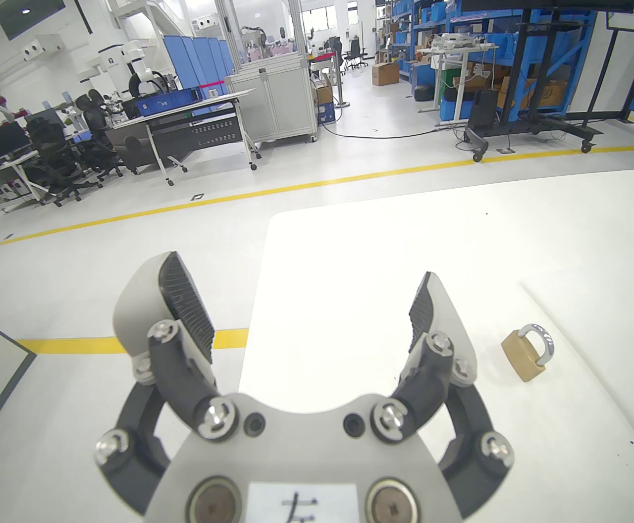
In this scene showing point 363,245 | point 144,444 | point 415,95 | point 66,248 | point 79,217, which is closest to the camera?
point 144,444

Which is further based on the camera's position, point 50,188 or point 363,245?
point 50,188

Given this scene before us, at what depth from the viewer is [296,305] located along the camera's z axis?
1.144ft

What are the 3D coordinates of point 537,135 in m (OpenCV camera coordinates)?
(2.152, -1.180, 2.041)

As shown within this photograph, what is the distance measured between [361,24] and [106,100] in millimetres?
5616

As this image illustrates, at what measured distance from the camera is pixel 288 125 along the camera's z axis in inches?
114.99

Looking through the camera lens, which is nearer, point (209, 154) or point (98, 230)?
point (98, 230)

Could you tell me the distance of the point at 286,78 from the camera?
2.586m

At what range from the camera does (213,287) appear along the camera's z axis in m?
1.409

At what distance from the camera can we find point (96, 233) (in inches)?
87.29

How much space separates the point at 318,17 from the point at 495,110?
5423mm

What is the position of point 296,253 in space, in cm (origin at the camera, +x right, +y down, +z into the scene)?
(-2.0, -1.4, 42.7)

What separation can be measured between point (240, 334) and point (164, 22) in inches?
213.82

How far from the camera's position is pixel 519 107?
203.5 cm

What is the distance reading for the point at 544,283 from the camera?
0.988 ft

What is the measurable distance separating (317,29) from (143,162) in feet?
16.581

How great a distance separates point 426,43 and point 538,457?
487.8 cm

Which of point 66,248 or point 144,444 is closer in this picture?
point 144,444

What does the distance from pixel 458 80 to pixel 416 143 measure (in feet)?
3.179

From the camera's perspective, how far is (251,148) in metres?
3.012

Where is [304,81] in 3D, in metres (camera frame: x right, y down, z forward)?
(-0.035, -2.046, 2.630)

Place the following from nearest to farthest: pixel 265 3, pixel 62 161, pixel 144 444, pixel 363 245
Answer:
1. pixel 144 444
2. pixel 363 245
3. pixel 265 3
4. pixel 62 161

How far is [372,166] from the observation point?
2198 mm
